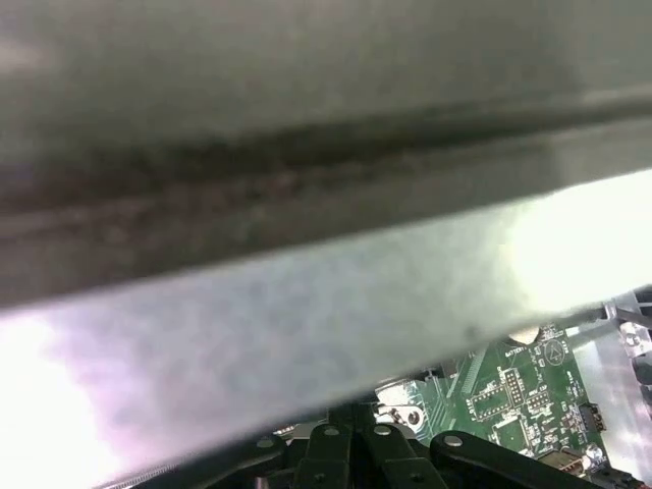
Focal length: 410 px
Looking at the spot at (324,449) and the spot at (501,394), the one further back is the spot at (501,394).
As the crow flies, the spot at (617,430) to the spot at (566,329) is 59 mm.
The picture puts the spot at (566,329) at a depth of 227 mm.
